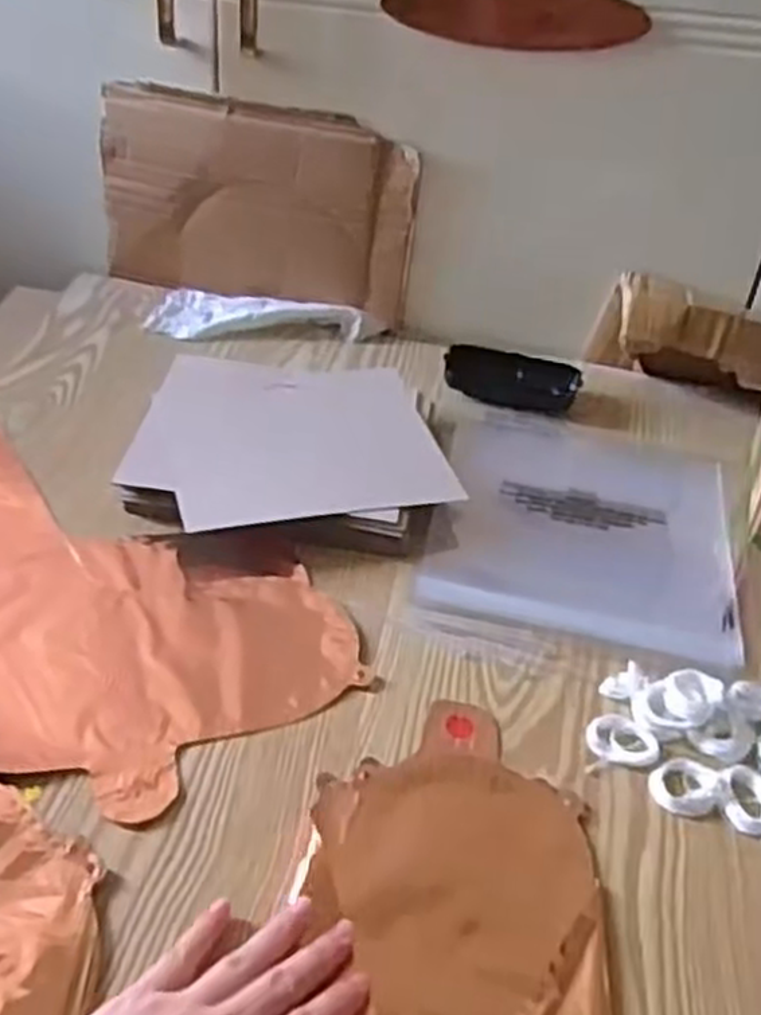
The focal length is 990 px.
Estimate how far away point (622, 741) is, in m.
0.53
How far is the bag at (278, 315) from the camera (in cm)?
86.0
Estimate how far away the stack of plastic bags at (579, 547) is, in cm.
69.7
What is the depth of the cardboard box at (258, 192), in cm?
85.0
